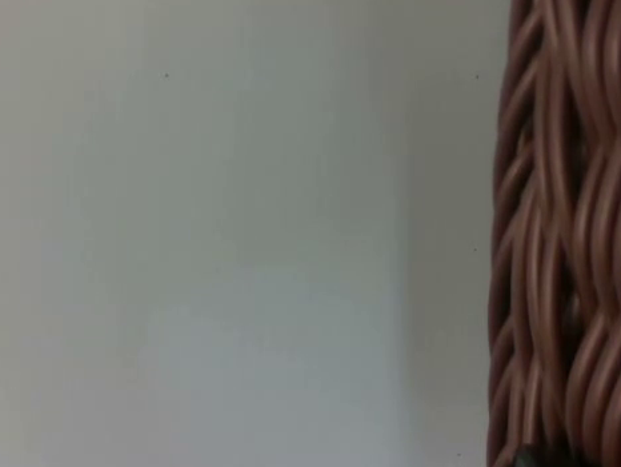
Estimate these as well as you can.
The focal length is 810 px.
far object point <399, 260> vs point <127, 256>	Point <399, 260>
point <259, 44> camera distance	248 mm
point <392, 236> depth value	275 mm
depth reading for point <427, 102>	274 mm
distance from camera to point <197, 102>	242 mm
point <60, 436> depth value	232 mm
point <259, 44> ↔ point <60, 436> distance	129 mm
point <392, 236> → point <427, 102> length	46 mm
